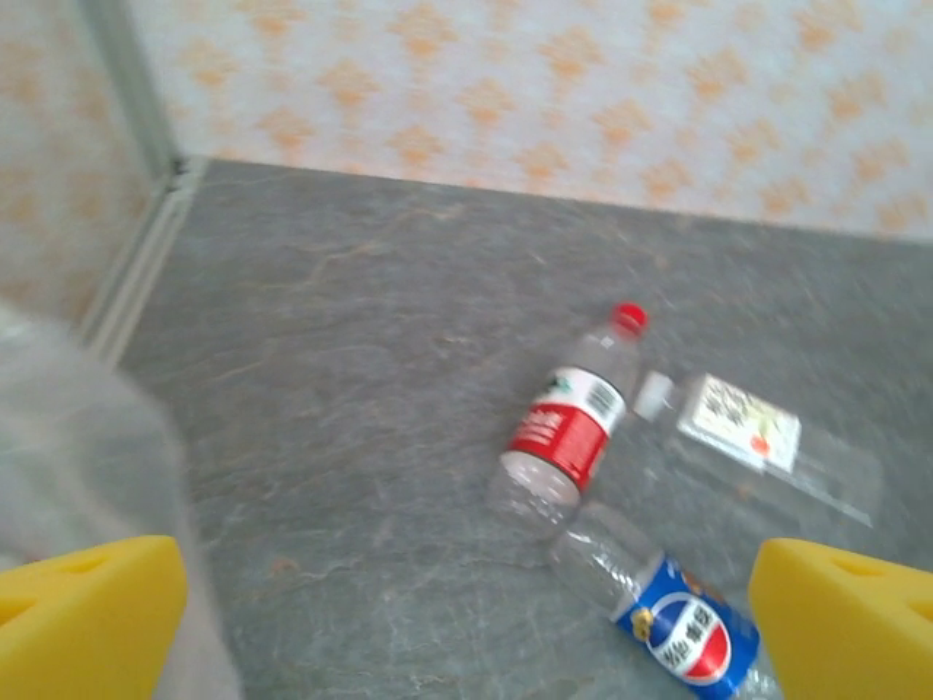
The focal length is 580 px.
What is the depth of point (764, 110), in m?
0.575
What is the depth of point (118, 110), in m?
0.577
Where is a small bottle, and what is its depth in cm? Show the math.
Position in the image: (734, 438)
Edges: (737, 495), (779, 409)
Apparent span = sqrt((779 - 737)^2 + (495 - 409)^2) = 96 px
Real span ≈ 8.1 cm
Distance from the camera = focal length * real span / apparent span = 580 * 8.1 / 96 = 48.9 cm
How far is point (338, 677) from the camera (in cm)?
37.7
